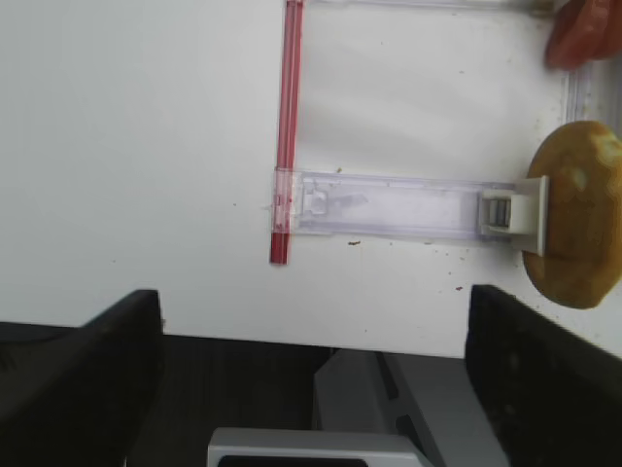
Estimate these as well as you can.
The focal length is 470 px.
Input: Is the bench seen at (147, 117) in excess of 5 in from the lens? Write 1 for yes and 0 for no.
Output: 1
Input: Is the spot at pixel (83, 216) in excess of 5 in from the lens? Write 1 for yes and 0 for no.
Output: 1
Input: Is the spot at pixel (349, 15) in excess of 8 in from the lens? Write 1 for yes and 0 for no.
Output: 1
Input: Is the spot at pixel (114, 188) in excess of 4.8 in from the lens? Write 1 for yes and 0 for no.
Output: 1
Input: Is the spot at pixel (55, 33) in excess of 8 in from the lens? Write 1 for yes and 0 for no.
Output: 1
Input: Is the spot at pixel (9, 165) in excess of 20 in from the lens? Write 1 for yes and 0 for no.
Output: 0
